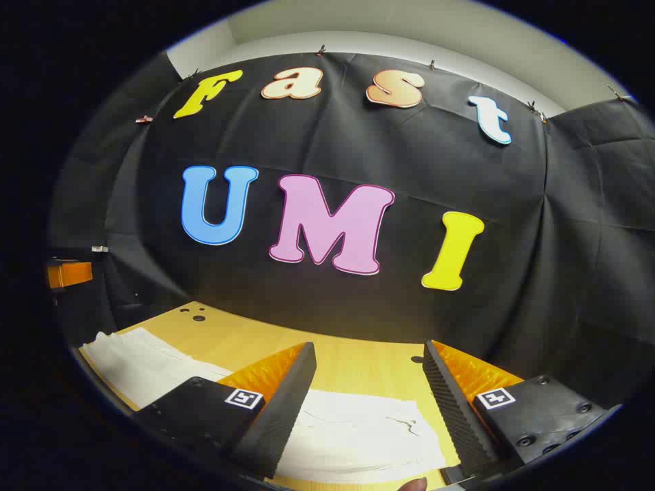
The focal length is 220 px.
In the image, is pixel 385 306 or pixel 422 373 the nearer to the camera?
pixel 422 373

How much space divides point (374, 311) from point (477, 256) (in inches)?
17.58

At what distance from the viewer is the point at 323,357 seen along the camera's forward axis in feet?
2.085

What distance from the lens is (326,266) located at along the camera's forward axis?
691 millimetres

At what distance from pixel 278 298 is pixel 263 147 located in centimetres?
57.6

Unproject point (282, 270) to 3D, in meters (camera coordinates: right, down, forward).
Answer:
(-0.149, 0.091, 0.708)

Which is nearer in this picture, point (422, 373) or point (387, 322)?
point (422, 373)

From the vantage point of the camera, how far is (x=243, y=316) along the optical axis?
0.795 m

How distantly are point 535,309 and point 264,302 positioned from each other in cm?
108.8

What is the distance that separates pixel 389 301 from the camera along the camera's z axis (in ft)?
2.321

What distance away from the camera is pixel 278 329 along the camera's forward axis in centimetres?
80.8

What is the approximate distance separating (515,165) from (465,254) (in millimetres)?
515

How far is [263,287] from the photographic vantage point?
735 mm

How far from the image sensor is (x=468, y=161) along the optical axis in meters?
0.619

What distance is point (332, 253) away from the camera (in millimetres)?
676

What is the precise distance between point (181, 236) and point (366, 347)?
846 mm

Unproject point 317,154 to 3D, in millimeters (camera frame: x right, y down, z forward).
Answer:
(-41, -318, 627)

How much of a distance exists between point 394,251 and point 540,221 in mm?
723

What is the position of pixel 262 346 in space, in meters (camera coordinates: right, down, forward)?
(-0.240, 0.384, 0.656)

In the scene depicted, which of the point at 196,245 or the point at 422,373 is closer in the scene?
the point at 422,373

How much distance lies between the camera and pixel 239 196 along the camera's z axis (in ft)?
2.163
